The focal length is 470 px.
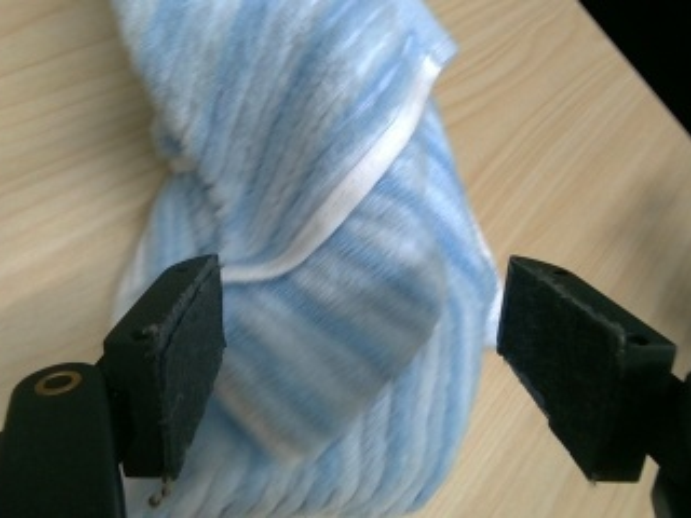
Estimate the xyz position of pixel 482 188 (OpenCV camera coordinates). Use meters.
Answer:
(0.068, -0.035, 0.238)

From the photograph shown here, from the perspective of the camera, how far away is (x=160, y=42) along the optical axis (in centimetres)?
12.3

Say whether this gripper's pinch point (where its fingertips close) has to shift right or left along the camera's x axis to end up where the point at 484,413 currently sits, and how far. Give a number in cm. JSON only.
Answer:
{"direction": "right", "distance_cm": 5.2}

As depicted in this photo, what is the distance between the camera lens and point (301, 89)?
11.9cm

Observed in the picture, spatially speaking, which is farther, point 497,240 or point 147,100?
point 497,240

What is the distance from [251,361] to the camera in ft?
0.331

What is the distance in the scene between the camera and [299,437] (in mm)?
112

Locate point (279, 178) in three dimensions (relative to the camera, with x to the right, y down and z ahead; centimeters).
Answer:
(-1.8, -2.1, 12.3)

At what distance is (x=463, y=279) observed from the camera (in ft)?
0.464

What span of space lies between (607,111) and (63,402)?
35.1cm

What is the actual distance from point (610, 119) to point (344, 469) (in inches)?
11.62

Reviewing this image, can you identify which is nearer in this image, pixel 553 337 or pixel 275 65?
pixel 553 337

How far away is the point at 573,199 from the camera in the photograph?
26.7cm

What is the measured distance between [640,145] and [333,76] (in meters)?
0.283

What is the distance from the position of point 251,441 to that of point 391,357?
0.131 feet

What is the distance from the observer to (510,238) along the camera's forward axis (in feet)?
0.767

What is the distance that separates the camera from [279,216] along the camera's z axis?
123 mm

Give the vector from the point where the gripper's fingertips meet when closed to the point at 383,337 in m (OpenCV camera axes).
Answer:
(0.005, 0.011, 0.000)

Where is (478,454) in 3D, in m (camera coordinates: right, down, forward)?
(0.050, 0.075, 0.181)

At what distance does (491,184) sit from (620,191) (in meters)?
0.104

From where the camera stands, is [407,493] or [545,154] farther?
[545,154]

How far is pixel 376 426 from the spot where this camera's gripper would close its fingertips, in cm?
3.9

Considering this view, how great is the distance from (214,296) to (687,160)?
14.46 inches

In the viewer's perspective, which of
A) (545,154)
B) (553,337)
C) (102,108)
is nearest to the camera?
(553,337)

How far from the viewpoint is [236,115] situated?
0.417 ft

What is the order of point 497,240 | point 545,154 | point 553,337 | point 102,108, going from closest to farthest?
point 553,337, point 102,108, point 497,240, point 545,154

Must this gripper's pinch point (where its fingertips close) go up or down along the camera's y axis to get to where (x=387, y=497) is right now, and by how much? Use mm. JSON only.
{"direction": "down", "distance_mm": 60}
